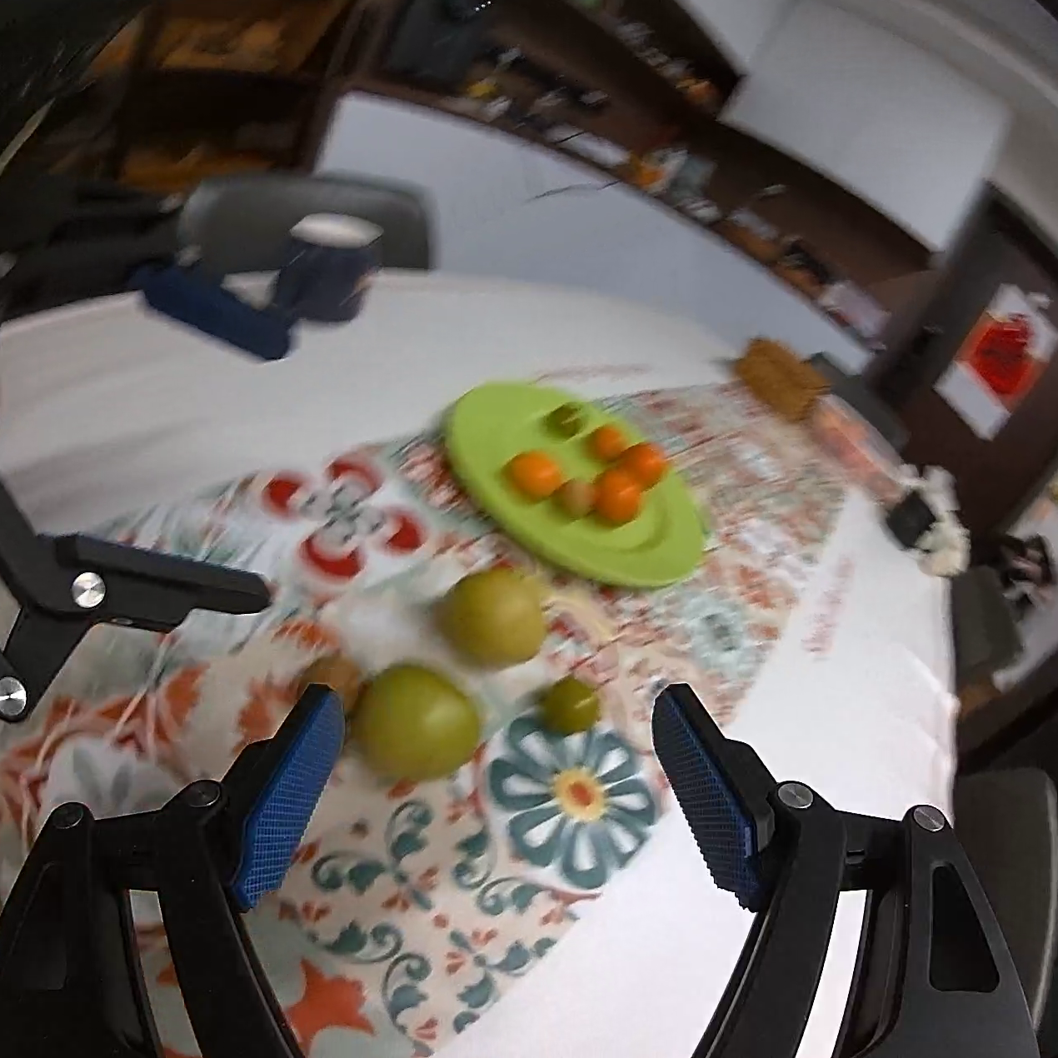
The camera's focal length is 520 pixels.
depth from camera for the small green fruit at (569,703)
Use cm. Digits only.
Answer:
23.5
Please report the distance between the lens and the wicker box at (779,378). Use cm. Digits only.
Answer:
81.7
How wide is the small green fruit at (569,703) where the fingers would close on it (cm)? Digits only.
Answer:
3.0
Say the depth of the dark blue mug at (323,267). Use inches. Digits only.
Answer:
14.8
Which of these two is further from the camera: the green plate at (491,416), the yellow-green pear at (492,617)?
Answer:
green plate
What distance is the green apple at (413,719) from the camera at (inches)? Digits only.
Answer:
7.1
